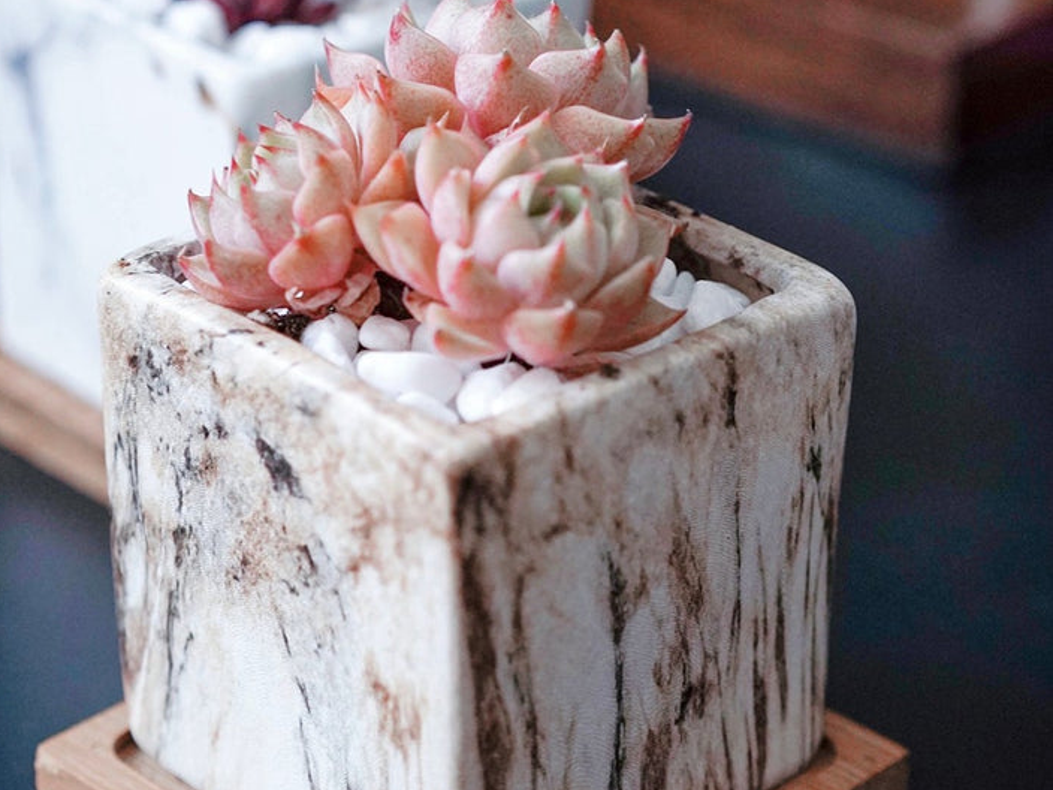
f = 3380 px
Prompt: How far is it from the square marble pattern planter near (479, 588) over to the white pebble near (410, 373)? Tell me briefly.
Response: Close to 3.0 centimeters.

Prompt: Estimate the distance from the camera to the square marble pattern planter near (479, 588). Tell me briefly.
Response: Approximately 41.6 centimeters.

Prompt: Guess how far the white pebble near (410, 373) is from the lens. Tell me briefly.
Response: Approximately 42.7 centimeters.

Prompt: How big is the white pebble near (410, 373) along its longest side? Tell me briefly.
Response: around 1.4 centimeters

